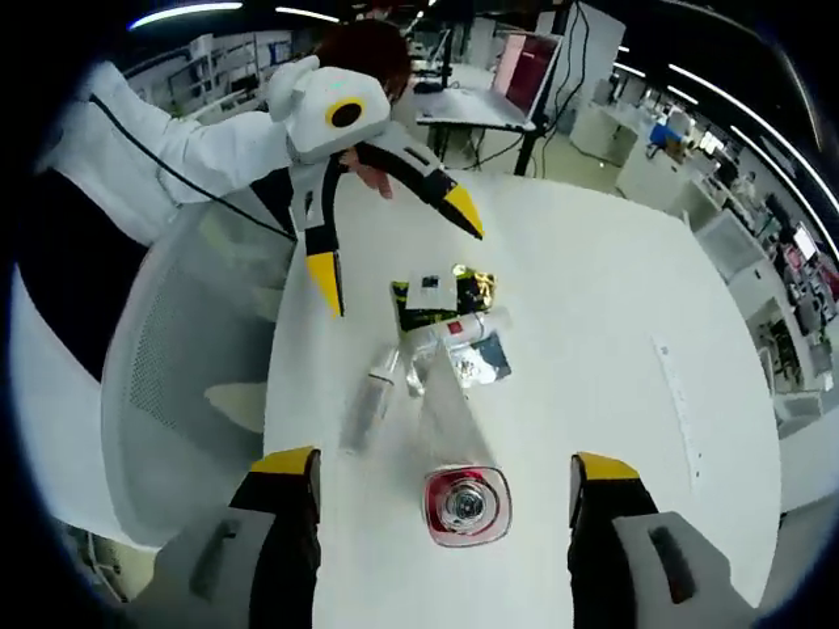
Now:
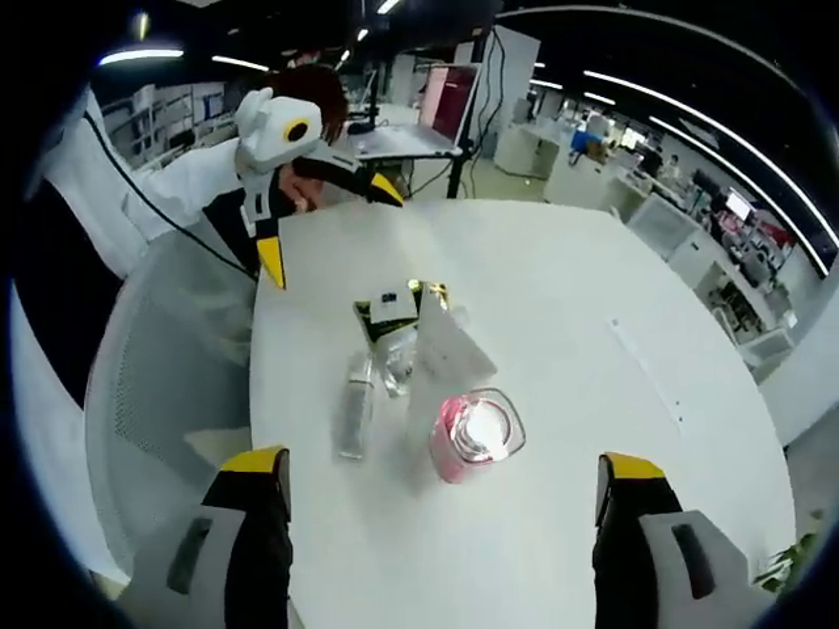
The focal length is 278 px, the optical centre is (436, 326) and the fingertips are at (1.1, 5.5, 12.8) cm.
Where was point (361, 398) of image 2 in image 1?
[378, 396]
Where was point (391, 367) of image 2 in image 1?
[416, 363]
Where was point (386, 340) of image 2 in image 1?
[416, 334]
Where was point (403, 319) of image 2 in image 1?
[440, 310]
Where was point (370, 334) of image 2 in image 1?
[401, 322]
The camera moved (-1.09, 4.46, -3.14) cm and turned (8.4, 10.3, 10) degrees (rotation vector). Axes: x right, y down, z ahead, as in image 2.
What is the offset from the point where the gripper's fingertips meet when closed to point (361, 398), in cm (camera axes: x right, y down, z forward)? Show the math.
In image 1: (378, 396)
Lens distortion: small
Corrected for the turn = (378, 396) rotated by (-8.4, -10.3, -10) degrees = (337, 461)
Disparity in y = 461 − 398 = 63 px
Pixels from centre = 461 − 326 = 135 px
Depth = (focal length × move down − pixels from centre × move ahead) ÷ disparity = (278 × 4.46 − 135 × (-3.14)) ÷ 63 = (1239.88 − (-423.9)) ÷ 63 = 1663.78 ÷ 63 = 26.4 cm
Right of the camera ≈ -7.5 cm
Down from the camera ≈ 7.2 cm
From the fingertips = (right, down, depth) − fingertips = (-7.5, 7.2, 26.4) − (1.1, 5.5, 12.8) = (-8.6, 1.7, 13.6) cm
Between the fingers? no
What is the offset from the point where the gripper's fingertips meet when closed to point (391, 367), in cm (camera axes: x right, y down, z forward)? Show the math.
In image 1: (416, 363)
Lens distortion: small
Corrected for the turn = (416, 363) rotated by (-8.4, -10.3, -10) degrees = (374, 415)
Disparity in y = 415 − 367 = 48 px
Pixels from centre = 415 − 326 = 89 px
Depth = (focal length × move down − pixels from centre × move ahead) ÷ disparity = (278 × 4.46 − 89 × (-3.14)) ÷ 48 = (1239.88 − (-279.46)) ÷ 48 = 1519.34 ÷ 48 = 31.7 cm
Right of the camera ≈ -5.3 cm
Down from the camera ≈ 4.8 cm
From the fingertips = (right, down, depth) − fingertips = (-5.3, 4.8, 31.7) − (1.1, 5.5, 12.8) = (-6.4, -0.7, 18.9) cm
Between the fingers? no
